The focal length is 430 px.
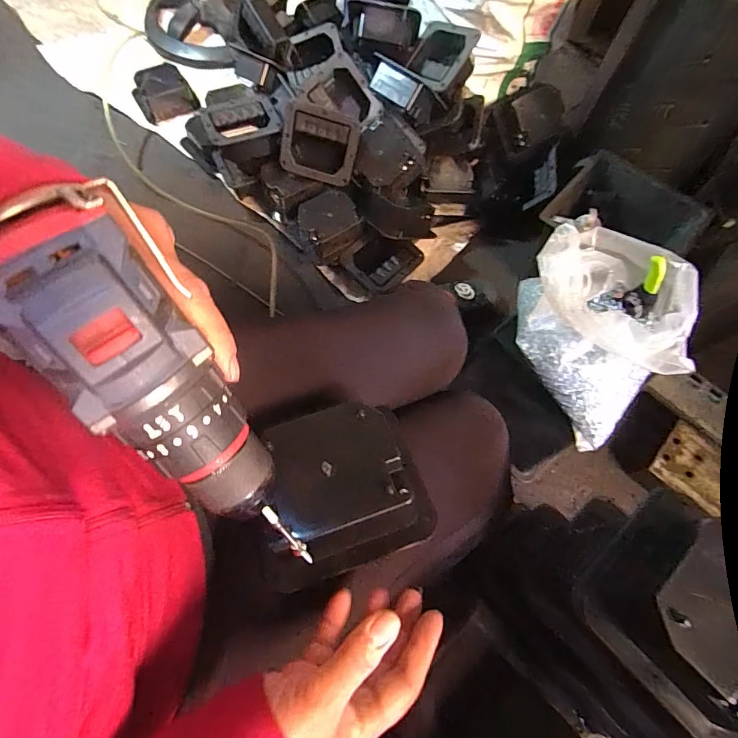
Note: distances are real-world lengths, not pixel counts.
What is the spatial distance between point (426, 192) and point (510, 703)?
92.0 cm

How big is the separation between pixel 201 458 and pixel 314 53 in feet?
3.884

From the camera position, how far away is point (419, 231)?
35.02 inches

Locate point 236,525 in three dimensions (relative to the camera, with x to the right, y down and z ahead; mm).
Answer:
(-108, 128, 347)

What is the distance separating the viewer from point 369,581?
0.338 m

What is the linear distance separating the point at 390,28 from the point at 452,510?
94.2 centimetres

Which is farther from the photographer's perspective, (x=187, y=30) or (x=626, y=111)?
(x=187, y=30)

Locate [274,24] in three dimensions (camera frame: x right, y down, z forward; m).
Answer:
(-0.239, -0.870, 1.074)

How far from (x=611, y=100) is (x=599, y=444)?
2.614 feet

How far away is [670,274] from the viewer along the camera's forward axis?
1.723 ft

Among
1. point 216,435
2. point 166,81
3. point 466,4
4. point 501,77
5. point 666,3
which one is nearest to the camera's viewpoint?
point 216,435

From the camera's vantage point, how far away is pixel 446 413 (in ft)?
1.406

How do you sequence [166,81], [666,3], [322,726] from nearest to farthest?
1. [322,726]
2. [666,3]
3. [166,81]

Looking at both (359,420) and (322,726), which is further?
(359,420)

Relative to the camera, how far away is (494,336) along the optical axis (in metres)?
0.657

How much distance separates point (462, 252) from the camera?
99.2 cm

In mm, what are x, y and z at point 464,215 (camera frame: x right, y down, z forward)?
(215, -346, 960)

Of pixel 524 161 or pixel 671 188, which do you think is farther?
pixel 524 161

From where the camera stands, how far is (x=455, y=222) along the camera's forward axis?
1002 mm

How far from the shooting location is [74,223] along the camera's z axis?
149 mm

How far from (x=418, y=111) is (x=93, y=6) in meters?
1.147

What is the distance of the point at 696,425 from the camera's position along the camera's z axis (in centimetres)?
80.7

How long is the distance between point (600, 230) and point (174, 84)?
1.158 m
